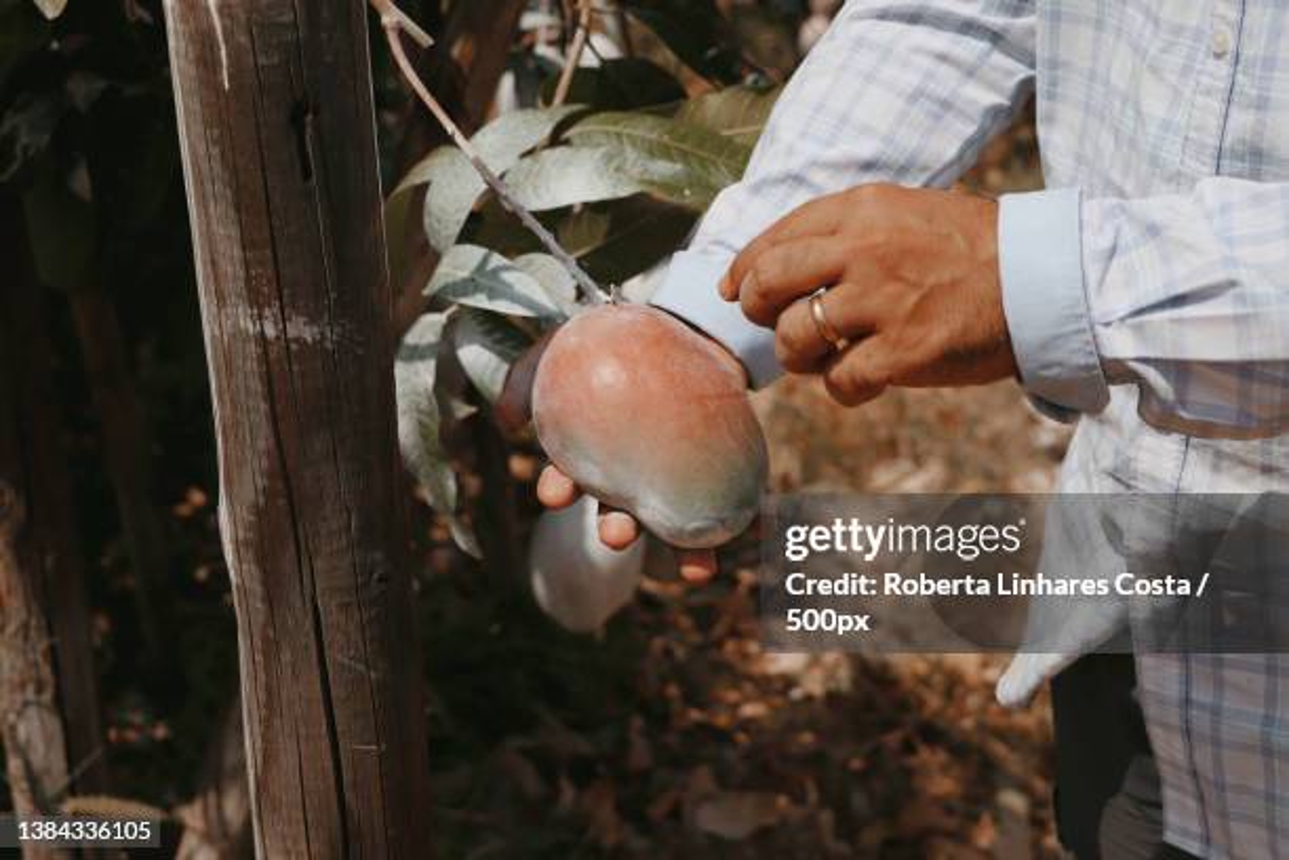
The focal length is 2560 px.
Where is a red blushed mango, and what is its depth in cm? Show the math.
Position in the image: (651, 422)
Edge pixels: (561, 329), (748, 521)
Apparent size = √((748 - 561)² + (521 - 329)²) = 268 px
Actual size ≈ 10.9 cm
Depth = focal length · actual size / apparent size = 2560 · 10.9 / 268 = 104.1 cm
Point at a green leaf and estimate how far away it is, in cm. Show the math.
Position in the image: (426, 422)
Edge pixels: (411, 327), (462, 549)
Apparent size = √((462 - 411)² + (549 - 327)²) = 228 px
Actual size ≈ 11.7 cm
Depth = focal length · actual size / apparent size = 2560 · 11.7 / 228 = 131.4 cm
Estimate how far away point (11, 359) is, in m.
1.586
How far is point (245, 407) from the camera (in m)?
1.077
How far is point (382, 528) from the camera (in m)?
1.120
